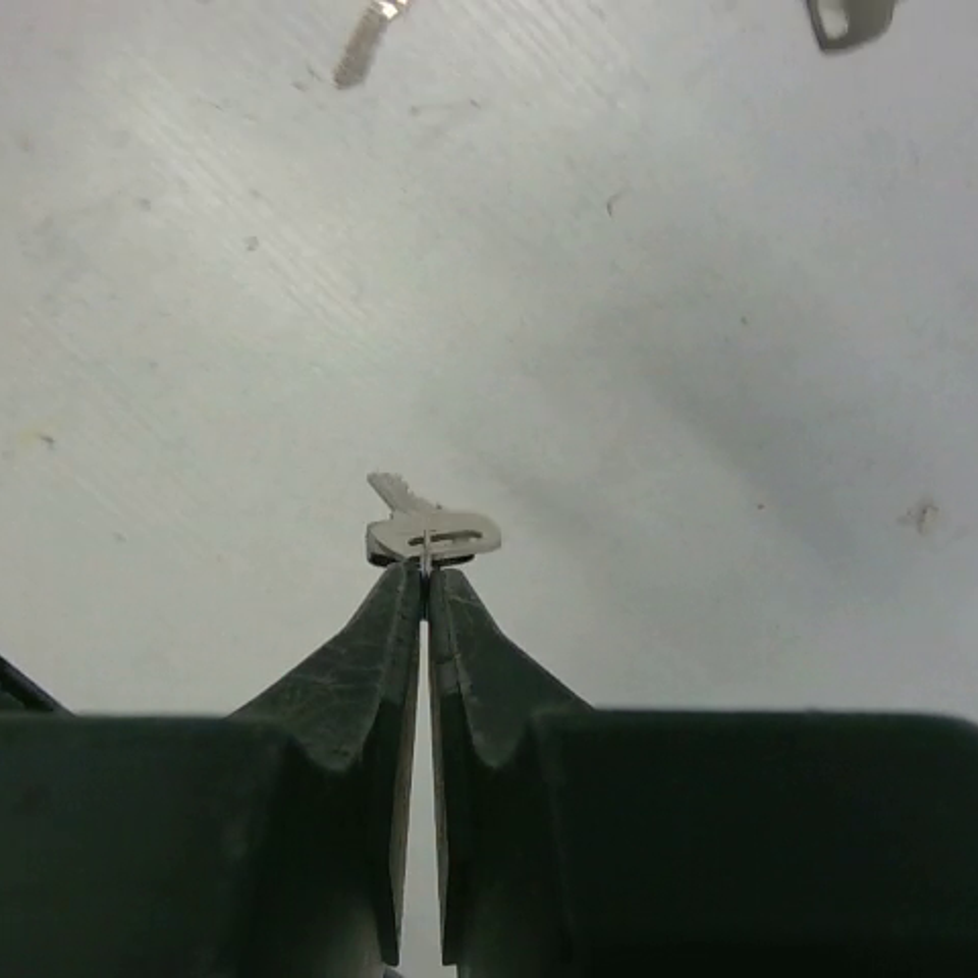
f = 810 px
Question: How far from the tips of my gripper is the small key at column 424, row 530 (cm)?
Answer: 1.2 centimetres

